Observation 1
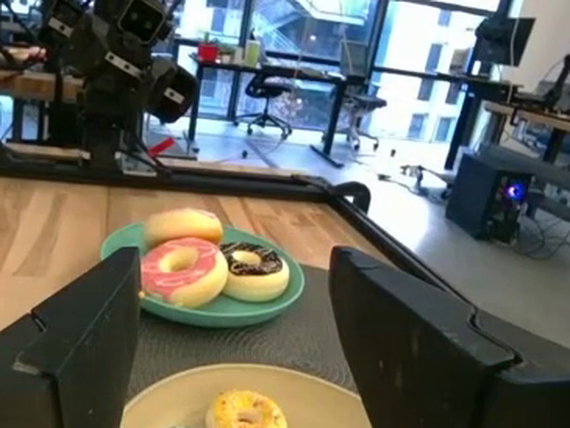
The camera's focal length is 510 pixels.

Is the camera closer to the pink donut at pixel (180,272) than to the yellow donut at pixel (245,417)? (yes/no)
No
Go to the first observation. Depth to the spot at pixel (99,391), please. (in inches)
2.9 in
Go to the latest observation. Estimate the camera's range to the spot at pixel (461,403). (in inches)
2.7 in
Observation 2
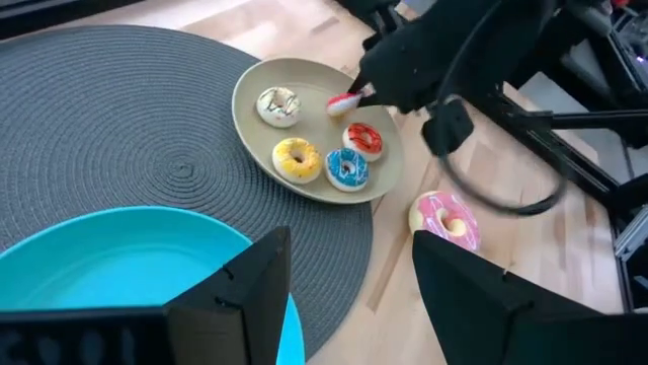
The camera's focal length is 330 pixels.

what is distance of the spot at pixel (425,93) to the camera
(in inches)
11.2 in
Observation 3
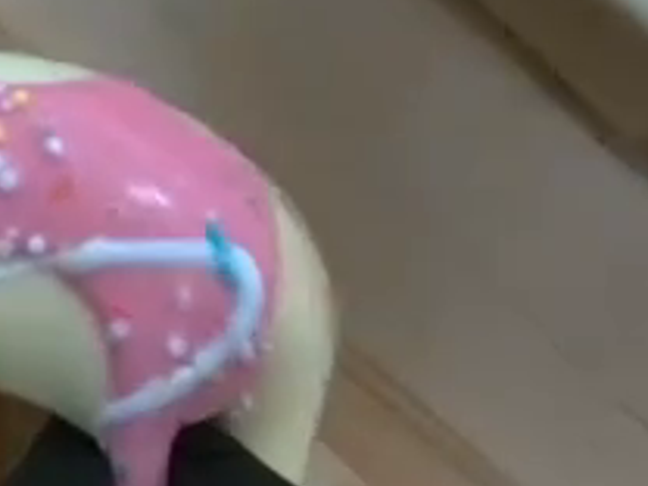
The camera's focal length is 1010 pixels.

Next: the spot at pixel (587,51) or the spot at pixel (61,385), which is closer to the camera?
The spot at pixel (61,385)
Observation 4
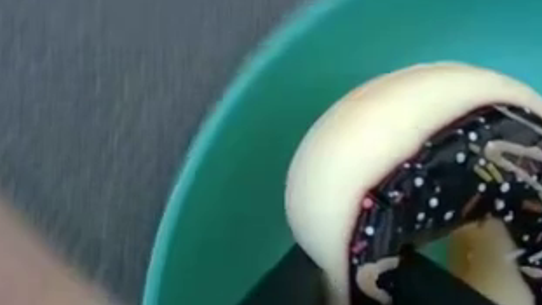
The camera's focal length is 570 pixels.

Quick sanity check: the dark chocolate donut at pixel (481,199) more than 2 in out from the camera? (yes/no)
Yes
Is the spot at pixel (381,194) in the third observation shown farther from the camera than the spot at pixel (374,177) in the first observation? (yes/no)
No
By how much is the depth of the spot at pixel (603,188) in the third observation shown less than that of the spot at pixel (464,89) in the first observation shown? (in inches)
157.4 in
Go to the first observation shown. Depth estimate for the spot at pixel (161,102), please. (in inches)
22.8 in
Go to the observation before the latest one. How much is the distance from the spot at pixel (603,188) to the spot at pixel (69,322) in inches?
2.3 in
